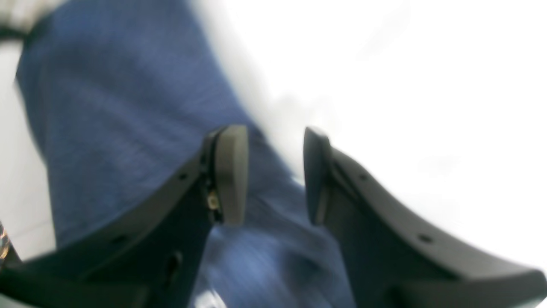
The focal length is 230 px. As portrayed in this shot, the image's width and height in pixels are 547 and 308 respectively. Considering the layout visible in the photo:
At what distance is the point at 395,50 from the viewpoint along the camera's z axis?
0.619ft

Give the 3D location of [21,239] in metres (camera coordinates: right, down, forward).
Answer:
(-0.217, 0.073, 0.197)

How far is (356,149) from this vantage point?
18.8 cm

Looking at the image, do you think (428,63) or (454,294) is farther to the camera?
(428,63)

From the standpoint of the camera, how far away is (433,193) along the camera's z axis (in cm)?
18.5

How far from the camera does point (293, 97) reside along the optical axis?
0.19 m

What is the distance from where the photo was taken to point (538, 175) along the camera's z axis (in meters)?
0.18

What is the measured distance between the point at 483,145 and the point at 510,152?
0.02 m

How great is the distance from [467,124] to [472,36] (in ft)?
0.23

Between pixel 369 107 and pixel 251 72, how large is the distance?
0.328ft

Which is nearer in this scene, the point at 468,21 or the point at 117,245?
the point at 117,245

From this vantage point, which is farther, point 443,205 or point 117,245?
point 443,205

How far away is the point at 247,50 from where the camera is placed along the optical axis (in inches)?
7.66

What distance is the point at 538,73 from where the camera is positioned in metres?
0.18

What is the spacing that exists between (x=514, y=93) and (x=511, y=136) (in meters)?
0.03

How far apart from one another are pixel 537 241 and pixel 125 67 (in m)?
0.35

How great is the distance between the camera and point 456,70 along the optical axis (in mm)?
187

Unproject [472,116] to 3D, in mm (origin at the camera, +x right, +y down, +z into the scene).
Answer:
(159, -31, 186)

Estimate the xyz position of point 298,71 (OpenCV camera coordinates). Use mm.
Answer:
(20, -68, 192)

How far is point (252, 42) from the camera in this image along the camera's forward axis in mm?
195

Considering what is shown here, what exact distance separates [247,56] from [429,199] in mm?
186
